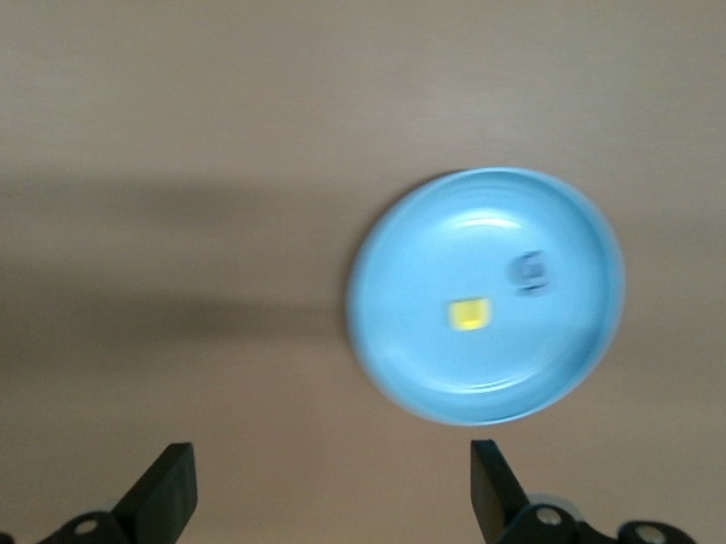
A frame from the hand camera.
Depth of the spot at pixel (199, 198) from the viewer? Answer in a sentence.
The range from the camera to the spot at pixel (199, 198) is 0.332 m.
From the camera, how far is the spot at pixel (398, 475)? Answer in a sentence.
Along the camera's viewing axis, the spot at pixel (398, 475) is 0.395 m out.
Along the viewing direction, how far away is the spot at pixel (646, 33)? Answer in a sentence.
The camera is separated from the spot at pixel (646, 33) by 0.320 m.
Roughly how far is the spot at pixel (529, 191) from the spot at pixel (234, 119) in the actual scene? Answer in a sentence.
The vector from the spot at pixel (529, 191) to the spot at pixel (234, 119) has a length of 0.211 m.
